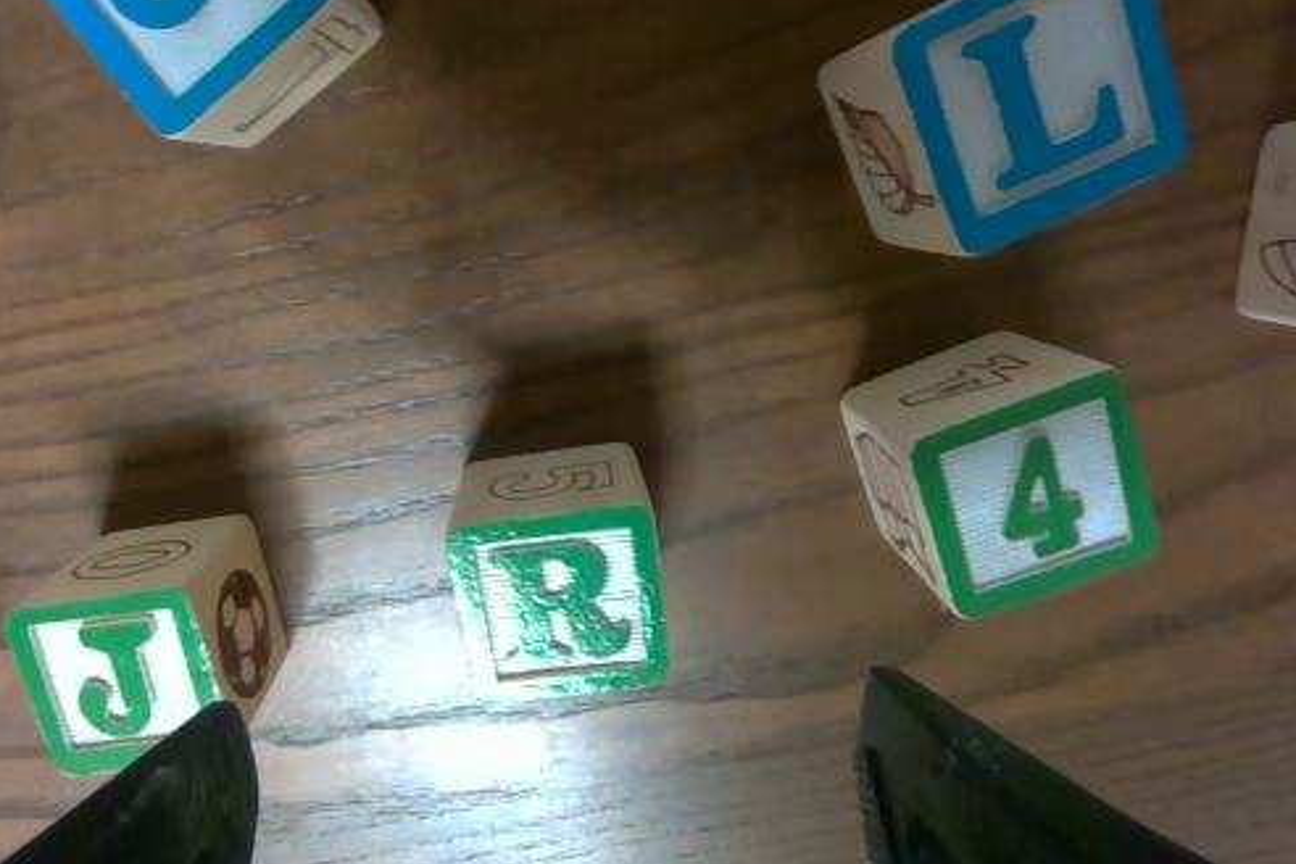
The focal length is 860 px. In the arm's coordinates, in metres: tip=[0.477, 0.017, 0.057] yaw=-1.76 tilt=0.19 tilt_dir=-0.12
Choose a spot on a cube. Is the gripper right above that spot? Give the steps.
Cube: pixel (994, 435)
Going straight down, the gripper lands at: (534, 632)
Error right in the picture ~ 0.062 m
Error up in the picture ~ 0.031 m
Picture right, in the arm's axes = (cos(yaw), sin(yaw)) = (cos(-1.76), sin(-1.76)) = (-0.188, -0.982)
Picture up, in the arm's axes = (-sin(yaw), cos(yaw)) = (0.982, -0.188)
Move = error right * picture right + error up * picture up = 0.062 * (-0.188, -0.982) + 0.031 * (0.982, -0.188) = (0.019, -0.067) m
Goal = tip + move = (0.477, 0.017) + (0.019, -0.067) = (0.496, -0.050) m
Length of the move = sqrt(0.019**2 + (-0.067)**2) = 0.070 m
Lined up (within 0.02 m)? 0.070 >= 0.02, so no
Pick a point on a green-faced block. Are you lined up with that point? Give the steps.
Green-faced block: pixel (554, 549)
Going straight down, the gripper lands at: (534, 632)
Error right in the picture ~ 0.002 m
Error up in the picture ~ 0.014 m
Picture right, in the arm's axes = (cos(yaw), sin(yaw)) = (cos(-1.76), sin(-1.76)) = (-0.188, -0.982)
Picture up, in the arm's axes = (-sin(yaw), cos(yaw)) = (0.982, -0.188)
Move = error right * picture right + error up * picture up = 0.002 * (-0.188, -0.982) + 0.014 * (0.982, -0.188) = (0.013, -0.005) m
Goal = tip + move = (0.477, 0.017) + (0.013, -0.005) = (0.490, 0.012) m
Length of the move = sqrt(0.013**2 + (-0.005)**2) = 0.014 m
Lined up (within 0.02 m)? 0.014 < 0.02, so yes
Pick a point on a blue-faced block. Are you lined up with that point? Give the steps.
Blue-faced block: pixel (219, 48)
Going straight down, the gripper lands at: (534, 632)
Error right in the picture ~ -0.040 m
Error up in the picture ~ 0.079 m
Picture right, in the arm's axes = (cos(yaw), sin(yaw)) = (cos(-1.76), sin(-1.76)) = (-0.188, -0.982)
Picture up, in the arm's axes = (-sin(yaw), cos(yaw)) = (0.982, -0.188)
Move = error right * picture right + error up * picture up = -0.040 * (-0.188, -0.982) + 0.079 * (0.982, -0.188) = (0.085, 0.024) m
Goal = tip + move = (0.477, 0.017) + (0.085, 0.024) = (0.562, 0.041) m
Length of the move = sqrt(0.085**2 + 0.024**2) = 0.088 m
Lined up (within 0.02 m)? 0.088 >= 0.02, so no
